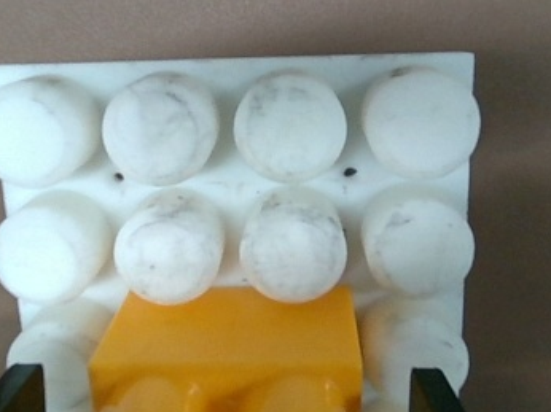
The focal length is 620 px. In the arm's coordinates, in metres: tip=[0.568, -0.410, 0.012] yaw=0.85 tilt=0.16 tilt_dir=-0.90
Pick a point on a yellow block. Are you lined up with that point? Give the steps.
Yellow block: pixel (226, 404)
Spot straight below the gripper: (230, 380)
Error right in the image ≈ 0.002 m
Error up in the image ≈ 0.010 m (as if seen from straight overhead; perspective puts the point's pixel below the landing spot)
Image right, in the arm's axes = (cos(yaw), sin(yaw)) = (cos(0.85), sin(0.85)) = (0.660, 0.751)
Image up, in the arm's axes = (-sin(yaw), cos(yaw)) = (-0.751, 0.660)
Move = error right * image right + error up * image up = 0.002 * (0.660, 0.751) + 0.010 * (-0.751, 0.660) = (-0.006, 0.008) m
Goal = tip + move = (0.568, -0.410) + (-0.006, 0.008) = (0.562, -0.402) m
Distance to move = sqrt((-0.006)^2 + 0.008^2) = 0.010 m
Lined up (within 0.02 m)? 0.010 < 0.02, so yes
